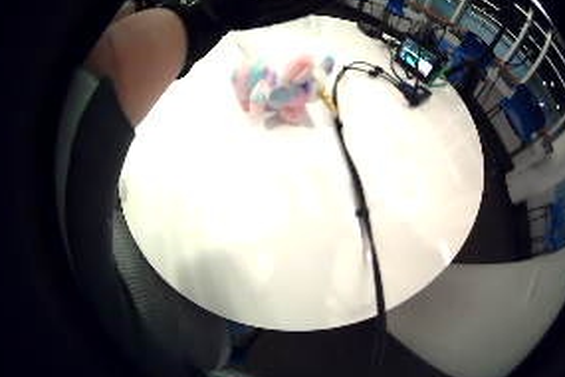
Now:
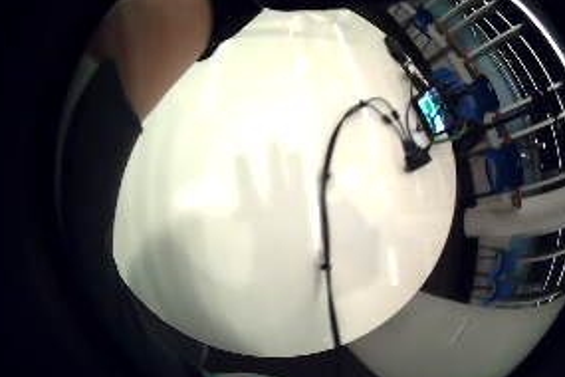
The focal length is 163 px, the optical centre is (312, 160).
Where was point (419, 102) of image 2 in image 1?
[400, 56]
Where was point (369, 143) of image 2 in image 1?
[361, 92]
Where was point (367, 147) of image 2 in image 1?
[360, 95]
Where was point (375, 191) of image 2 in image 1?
[379, 125]
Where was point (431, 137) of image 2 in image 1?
[424, 80]
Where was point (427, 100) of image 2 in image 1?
[406, 51]
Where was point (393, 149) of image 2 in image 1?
[387, 93]
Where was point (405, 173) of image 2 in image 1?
[407, 109]
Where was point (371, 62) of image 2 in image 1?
[347, 42]
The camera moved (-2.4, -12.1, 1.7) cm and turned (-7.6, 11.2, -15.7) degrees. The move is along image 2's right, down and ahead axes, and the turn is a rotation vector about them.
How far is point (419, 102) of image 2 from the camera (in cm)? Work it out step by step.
Match in image 1: (400, 56)
Lens distortion: too large to triangulate
Estimated depth ~ 36.0 cm
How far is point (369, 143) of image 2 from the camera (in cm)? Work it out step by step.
Match in image 1: (361, 92)
Lens distortion: too large to triangulate
Estimated depth ~ 27.9 cm
